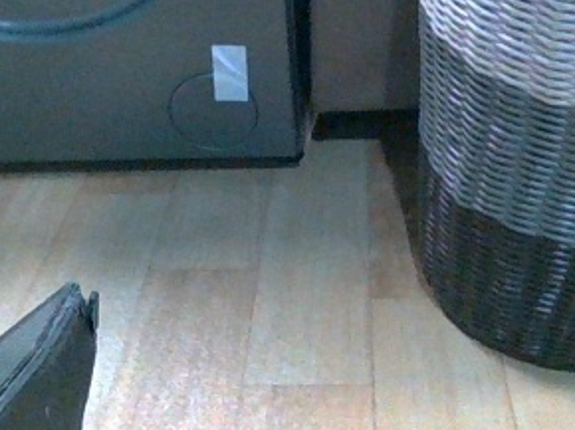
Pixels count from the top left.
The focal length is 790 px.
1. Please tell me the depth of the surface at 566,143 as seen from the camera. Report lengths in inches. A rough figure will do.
24 inches
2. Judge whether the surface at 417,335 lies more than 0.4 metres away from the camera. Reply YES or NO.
YES
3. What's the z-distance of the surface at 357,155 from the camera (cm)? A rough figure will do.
109 centimetres
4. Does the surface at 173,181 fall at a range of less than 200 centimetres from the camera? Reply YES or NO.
YES
